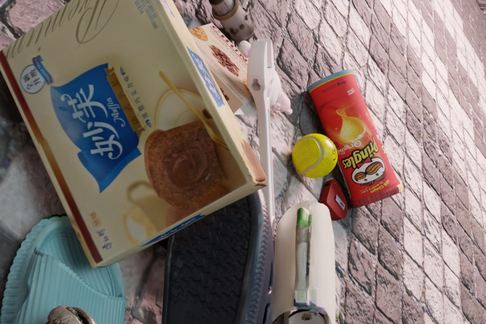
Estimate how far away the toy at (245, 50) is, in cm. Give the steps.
Edges: (240, 42), (291, 113)
True size parallel to the image plane ≈ 12.6 cm
Size in pixels = √((291 − 240)² + (113 − 42)²) = 87 px
Focal length ≈ 540 px
Distance from the camera = focal length × true size ÷ size in pixels = 540 × 12.6 ÷ 87 = 78.2 cm
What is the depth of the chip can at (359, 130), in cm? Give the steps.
Edges: (330, 74), (378, 200)
True size parallel to the image plane ≈ 22.2 cm
Size in pixels = √((378 − 330)² + (200 − 74)²) = 135 px
Distance from the camera = focal length × true size ÷ size in pixels = 540 × 22.2 ÷ 135 = 88.8 cm
